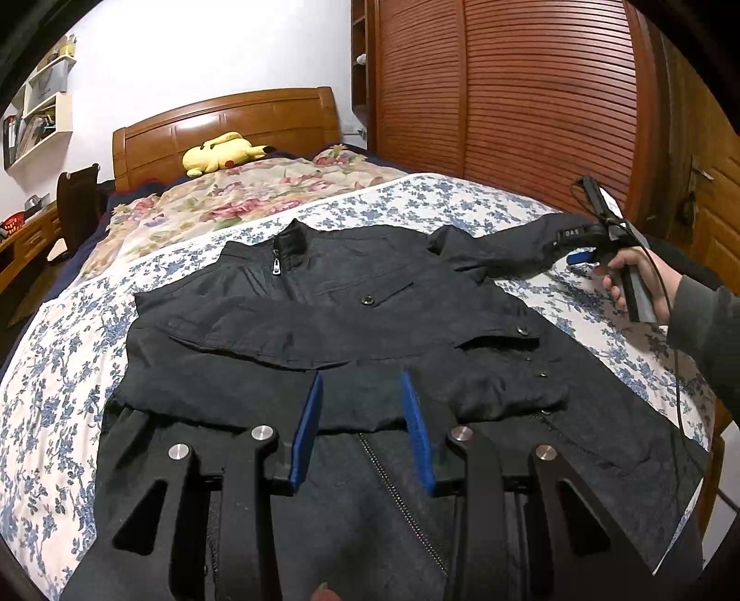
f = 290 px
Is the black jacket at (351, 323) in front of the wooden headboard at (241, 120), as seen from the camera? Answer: Yes.
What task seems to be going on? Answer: Folding a jacket on a bed.
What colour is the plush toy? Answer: The plush toy is mainly yellow.
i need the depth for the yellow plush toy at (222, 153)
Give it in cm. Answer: 121.5 cm.
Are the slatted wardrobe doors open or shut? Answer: The slatted wardrobe doors are shut.
